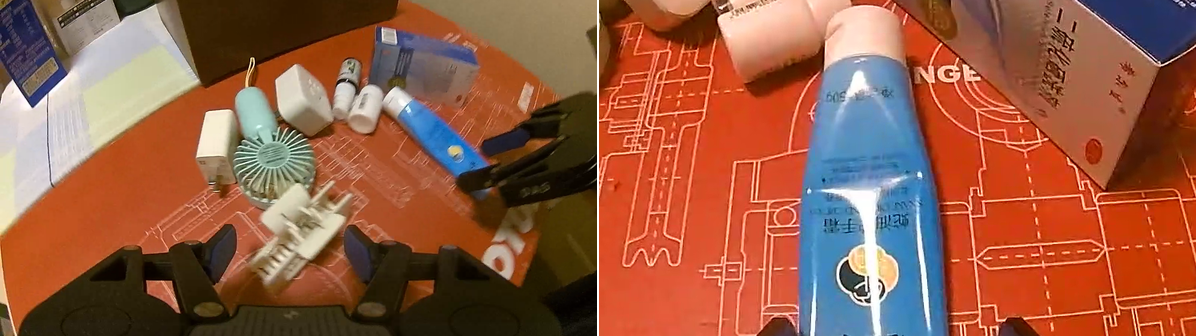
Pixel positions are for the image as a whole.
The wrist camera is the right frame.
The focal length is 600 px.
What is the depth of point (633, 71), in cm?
22.5
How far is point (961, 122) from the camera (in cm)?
20.5
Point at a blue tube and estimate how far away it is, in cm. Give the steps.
Location: (871, 229)
Edge pixels: (799, 228), (941, 228)
Span in pixels = 941 − 799 = 142 px
True span ≈ 4.2 cm
Depth = focal length × true span ÷ span in pixels = 600 × 4.2 ÷ 142 = 17.7 cm
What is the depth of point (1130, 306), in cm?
17.0
